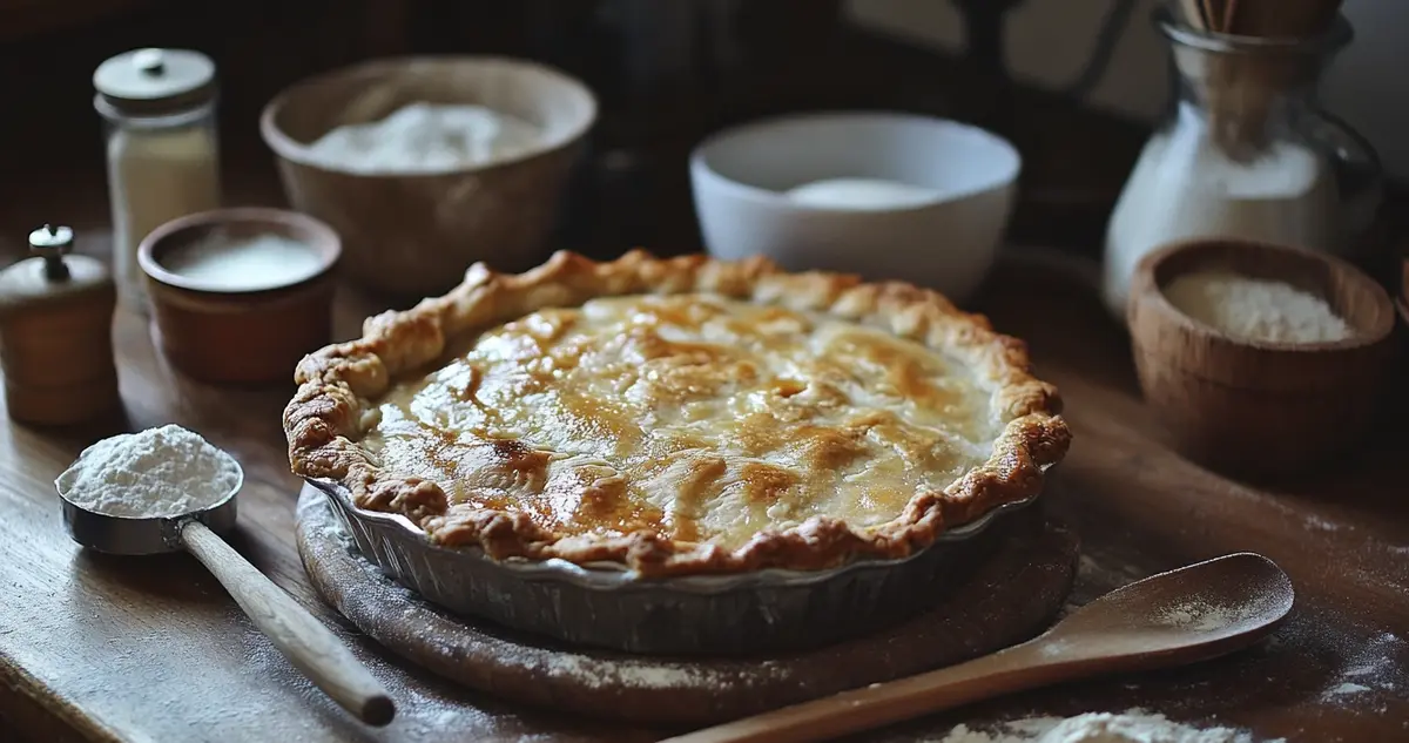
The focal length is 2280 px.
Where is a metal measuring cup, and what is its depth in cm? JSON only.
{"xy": [244, 593], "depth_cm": 70.4}
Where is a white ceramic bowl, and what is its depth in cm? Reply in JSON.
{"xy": [857, 234], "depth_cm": 88.1}
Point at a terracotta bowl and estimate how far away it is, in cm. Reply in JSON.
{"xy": [431, 205], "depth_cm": 90.1}
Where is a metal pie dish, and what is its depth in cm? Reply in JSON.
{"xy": [675, 596], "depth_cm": 68.1}
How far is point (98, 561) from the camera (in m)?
0.76
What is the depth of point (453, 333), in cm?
82.1
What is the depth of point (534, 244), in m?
0.94
